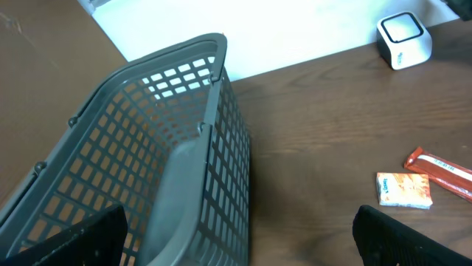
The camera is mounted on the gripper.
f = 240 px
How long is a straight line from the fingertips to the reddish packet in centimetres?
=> 44.9 centimeters
